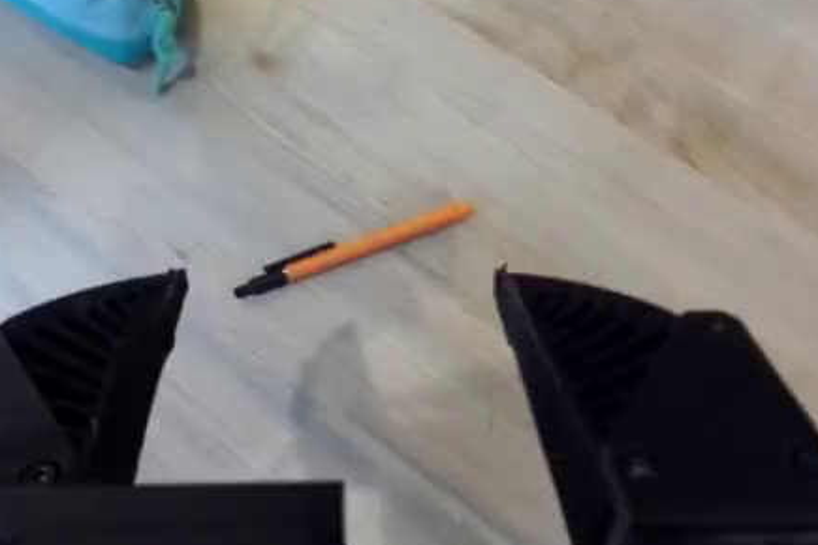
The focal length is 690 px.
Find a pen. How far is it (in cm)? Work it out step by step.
Position in the image: (356, 249)
Edge pixels: (233, 291), (470, 205)
Span in pixels = √((470 - 233)² + (291 - 205)²) = 252 px
True span ≈ 14.5 cm
Distance from the camera = focal length · true span / span in pixels = 690 · 14.5 / 252 = 39.7 cm
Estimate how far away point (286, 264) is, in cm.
40.0
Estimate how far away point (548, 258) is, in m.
0.39
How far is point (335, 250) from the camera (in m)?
0.40
